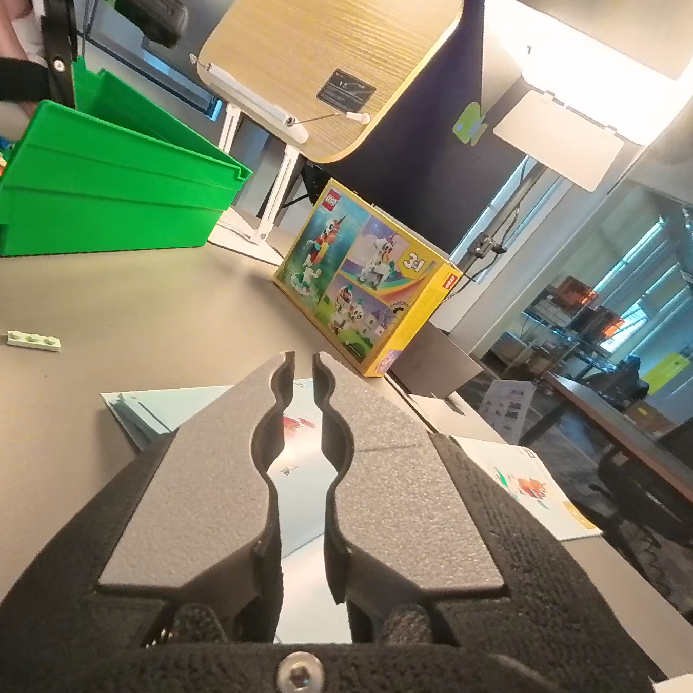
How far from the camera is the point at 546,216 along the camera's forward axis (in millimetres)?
5247

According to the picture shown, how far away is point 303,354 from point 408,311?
11.4 centimetres

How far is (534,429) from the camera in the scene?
7.955ft

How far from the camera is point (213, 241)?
0.533 metres

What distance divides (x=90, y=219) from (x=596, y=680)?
362 mm

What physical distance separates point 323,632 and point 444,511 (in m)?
0.133

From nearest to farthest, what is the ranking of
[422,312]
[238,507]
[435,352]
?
[238,507], [422,312], [435,352]

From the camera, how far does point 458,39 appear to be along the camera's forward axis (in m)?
1.692

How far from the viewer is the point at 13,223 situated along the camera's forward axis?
24.5cm

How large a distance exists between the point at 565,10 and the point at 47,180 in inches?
18.44

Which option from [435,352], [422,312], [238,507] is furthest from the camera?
[435,352]

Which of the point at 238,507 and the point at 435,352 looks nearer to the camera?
the point at 238,507

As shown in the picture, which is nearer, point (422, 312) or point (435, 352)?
point (422, 312)

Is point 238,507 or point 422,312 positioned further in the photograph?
point 422,312

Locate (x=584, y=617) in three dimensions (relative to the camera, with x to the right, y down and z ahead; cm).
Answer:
(3.4, 4.0, 6.0)

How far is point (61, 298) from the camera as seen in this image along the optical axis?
257 millimetres

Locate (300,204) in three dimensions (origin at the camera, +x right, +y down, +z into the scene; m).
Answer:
(-0.274, -0.779, 2.405)

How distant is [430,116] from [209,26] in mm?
906

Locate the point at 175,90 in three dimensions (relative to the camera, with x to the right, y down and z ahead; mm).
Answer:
(-1041, -1515, 2567)

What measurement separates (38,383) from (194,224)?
0.969 feet

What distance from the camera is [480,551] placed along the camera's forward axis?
69 mm

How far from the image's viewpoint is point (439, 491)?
0.264 ft

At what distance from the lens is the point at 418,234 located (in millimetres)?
2216
